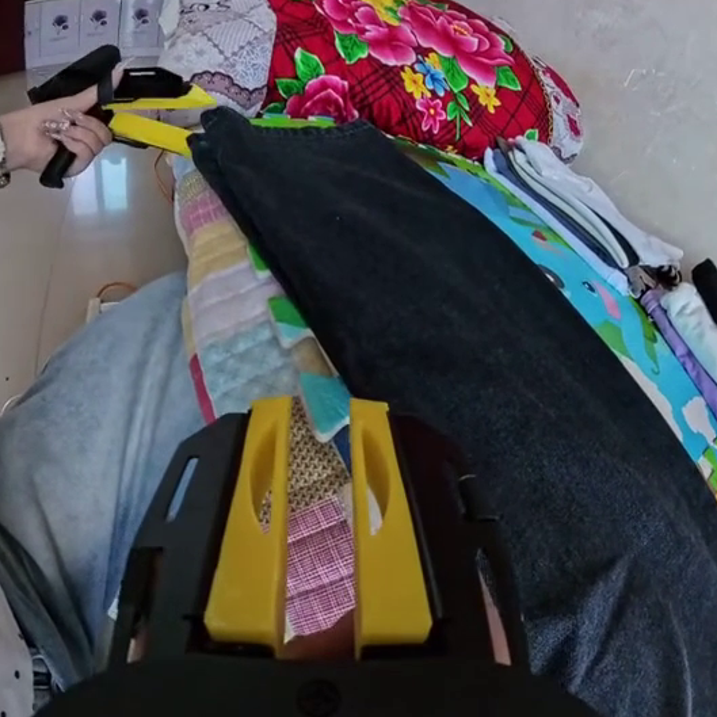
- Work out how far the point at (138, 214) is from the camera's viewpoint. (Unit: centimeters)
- 149.4 cm
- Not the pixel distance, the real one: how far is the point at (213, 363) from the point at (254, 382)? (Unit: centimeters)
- 5.6 cm
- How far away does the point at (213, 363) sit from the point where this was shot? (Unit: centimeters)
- 35.6 cm
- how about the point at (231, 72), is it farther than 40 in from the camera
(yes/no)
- No
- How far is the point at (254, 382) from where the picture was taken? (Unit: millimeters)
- 334 mm
